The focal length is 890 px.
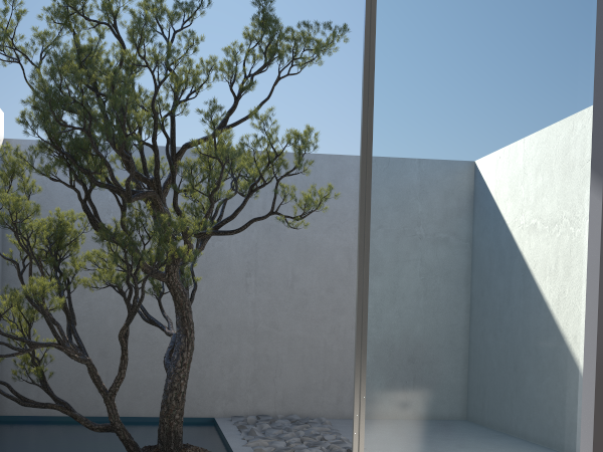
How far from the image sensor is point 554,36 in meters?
3.56

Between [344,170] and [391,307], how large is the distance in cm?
613

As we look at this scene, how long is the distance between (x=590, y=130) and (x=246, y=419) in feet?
18.7

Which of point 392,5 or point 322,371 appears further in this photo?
point 322,371

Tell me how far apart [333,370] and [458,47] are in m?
6.12

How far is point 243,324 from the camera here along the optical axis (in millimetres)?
9104

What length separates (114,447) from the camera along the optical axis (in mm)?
7067

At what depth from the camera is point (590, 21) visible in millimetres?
3587

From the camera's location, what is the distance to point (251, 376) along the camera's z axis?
29.7 feet

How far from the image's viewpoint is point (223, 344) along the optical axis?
356 inches

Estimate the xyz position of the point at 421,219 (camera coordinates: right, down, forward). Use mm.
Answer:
(452, -21, 3408)

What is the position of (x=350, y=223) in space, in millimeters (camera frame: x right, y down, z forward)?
(506, -19, 9384)

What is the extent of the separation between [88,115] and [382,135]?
2281mm

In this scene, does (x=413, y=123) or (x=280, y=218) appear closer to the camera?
(x=413, y=123)

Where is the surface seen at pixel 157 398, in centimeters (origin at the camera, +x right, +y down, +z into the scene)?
(-147, 175, 888)

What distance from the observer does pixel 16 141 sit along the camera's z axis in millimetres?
8917

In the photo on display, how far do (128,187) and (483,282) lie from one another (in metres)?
2.54

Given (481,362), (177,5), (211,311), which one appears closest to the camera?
(481,362)

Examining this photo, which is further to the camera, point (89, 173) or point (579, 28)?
point (89, 173)

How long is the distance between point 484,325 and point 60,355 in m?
6.28

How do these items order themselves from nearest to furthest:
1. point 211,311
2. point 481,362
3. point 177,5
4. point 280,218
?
point 481,362 < point 280,218 < point 177,5 < point 211,311

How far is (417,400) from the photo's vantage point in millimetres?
3339

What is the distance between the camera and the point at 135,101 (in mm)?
5375
